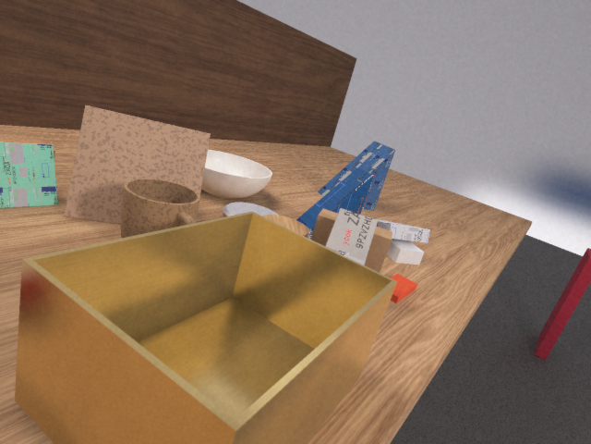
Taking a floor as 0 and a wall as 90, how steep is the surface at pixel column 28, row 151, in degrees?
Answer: 68°
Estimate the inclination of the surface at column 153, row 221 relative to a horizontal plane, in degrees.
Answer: 88°
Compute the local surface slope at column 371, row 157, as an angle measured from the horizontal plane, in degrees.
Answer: 53°
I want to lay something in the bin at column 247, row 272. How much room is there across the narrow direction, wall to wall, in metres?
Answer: 0.14 m
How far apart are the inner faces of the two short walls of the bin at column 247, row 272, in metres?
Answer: 0.19 m
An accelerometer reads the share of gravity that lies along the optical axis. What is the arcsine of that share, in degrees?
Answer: 18°
